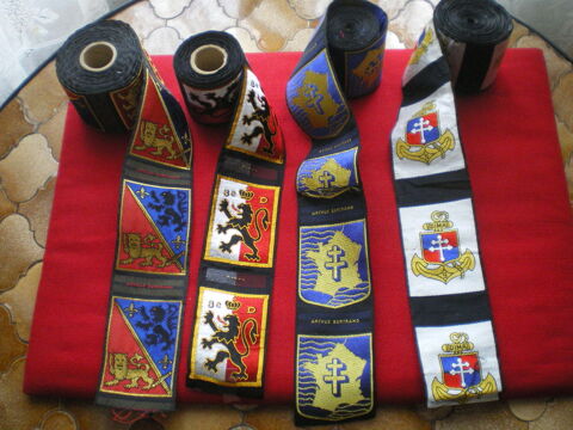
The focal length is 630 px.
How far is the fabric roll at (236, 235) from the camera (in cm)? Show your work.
Opposite edges: (224, 31), (238, 393)
Real span ≈ 30.2 cm
Span in pixels = √((238 - 224)² + (393 - 31)²) = 362 px
Depth = focal length · real span / span in pixels = 630 · 30.2 / 362 = 52.6 cm
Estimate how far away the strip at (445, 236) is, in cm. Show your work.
Opposite edges: (422, 31), (482, 402)
Real span ≈ 31.7 cm
Span in pixels = √((482 - 422)² + (402 - 31)²) = 376 px
Depth = focal length · real span / span in pixels = 630 · 31.7 / 376 = 53.1 cm
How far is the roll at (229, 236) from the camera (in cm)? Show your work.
Opposite edges: (226, 32), (240, 394)
Real span ≈ 30.3 cm
Span in pixels = √((240 - 226)² + (394 - 32)²) = 362 px
Depth = focal length · real span / span in pixels = 630 · 30.3 / 362 = 52.7 cm
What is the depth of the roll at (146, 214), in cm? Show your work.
Opposite edges: (114, 19), (160, 411)
Real span ≈ 32.7 cm
Span in pixels = √((160 - 114)² + (411 - 19)²) = 395 px
Depth = focal length · real span / span in pixels = 630 · 32.7 / 395 = 52.2 cm
